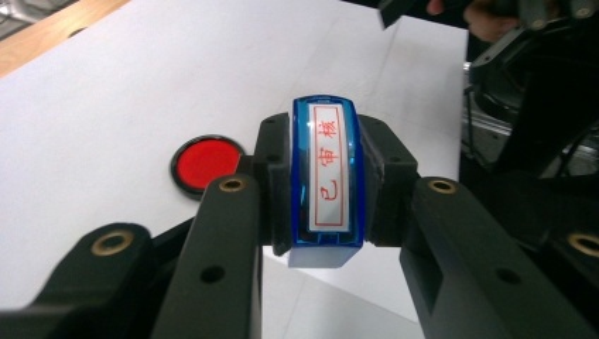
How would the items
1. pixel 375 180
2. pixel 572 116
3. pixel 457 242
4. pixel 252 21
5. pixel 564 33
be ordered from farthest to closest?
pixel 252 21 → pixel 572 116 → pixel 564 33 → pixel 375 180 → pixel 457 242

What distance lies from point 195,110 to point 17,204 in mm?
171

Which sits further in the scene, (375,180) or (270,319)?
(270,319)

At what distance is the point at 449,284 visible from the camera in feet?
0.20

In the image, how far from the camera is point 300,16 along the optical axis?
47.1 centimetres

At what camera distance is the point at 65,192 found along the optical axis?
261 mm

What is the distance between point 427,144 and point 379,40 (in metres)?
0.20

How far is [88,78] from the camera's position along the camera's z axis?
1.148 ft

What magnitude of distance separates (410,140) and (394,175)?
0.27 m

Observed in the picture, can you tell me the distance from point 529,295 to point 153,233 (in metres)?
0.25

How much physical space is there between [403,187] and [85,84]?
38.9 cm

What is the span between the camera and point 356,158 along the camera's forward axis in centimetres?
9.5

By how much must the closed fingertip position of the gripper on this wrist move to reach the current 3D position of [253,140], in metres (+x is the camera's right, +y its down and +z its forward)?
(-0.052, -0.025, 0.206)

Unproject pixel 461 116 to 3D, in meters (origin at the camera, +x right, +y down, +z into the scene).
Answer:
(0.191, -0.063, 0.361)

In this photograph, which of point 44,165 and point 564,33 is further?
point 44,165

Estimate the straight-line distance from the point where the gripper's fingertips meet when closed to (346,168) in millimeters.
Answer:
18

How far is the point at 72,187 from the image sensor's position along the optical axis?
0.869 ft

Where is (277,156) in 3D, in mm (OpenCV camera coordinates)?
(-6, -4, 87)

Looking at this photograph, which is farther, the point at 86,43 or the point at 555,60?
the point at 86,43

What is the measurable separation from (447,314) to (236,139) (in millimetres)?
274

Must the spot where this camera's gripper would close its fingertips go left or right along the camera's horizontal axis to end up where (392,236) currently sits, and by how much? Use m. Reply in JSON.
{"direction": "right", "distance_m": 0.023}

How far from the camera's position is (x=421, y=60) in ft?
1.39

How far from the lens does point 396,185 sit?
0.277ft

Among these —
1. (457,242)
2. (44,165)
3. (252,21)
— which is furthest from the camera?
(252,21)

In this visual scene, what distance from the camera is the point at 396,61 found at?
1.371 ft

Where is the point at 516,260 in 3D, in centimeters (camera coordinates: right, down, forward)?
(4.0, 1.7, 5.6)

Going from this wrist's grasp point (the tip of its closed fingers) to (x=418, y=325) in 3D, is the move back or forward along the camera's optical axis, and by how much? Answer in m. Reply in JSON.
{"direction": "forward", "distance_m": 0.111}
